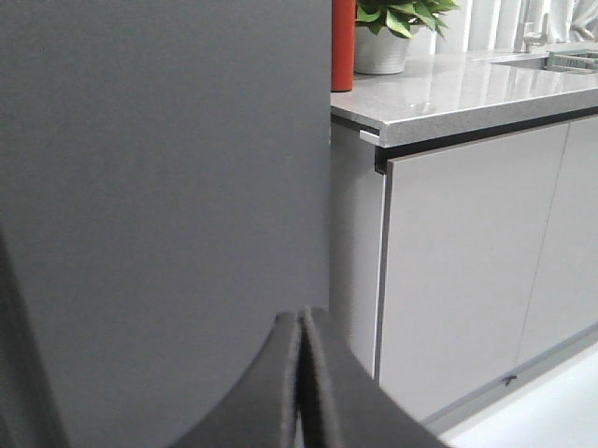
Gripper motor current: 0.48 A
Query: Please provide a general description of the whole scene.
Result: The scene shows what appears to be a kitchen counter with a speckled grey top and pale fronts, beside a large dark grey panel. A red cylindrical object and a leafy plant in a white pot stand on the counter, and a tap is visible further back. Dark, blurred parts of what is probably the gripper appear at the bottom of the view.
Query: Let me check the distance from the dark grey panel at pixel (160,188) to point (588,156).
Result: They're about 1064mm apart.
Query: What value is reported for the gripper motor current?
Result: 0.48 A
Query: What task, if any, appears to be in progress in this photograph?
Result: No definite task is evident, as the gripper does not appear to be holding or touching anything.
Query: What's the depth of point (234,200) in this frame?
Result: Estimated at 667mm.
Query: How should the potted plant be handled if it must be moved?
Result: It should be held by its pot and kept upright, so that the leaves are not damaged.
